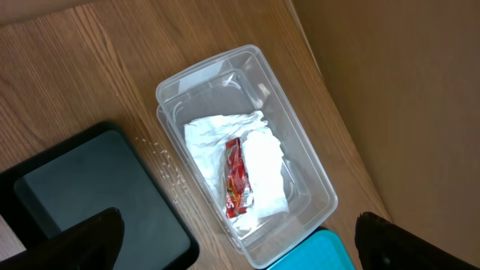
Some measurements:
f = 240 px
### Am I, at my fingertips, closer than 60 cm to the red wrapper? (Y/N)
Y.

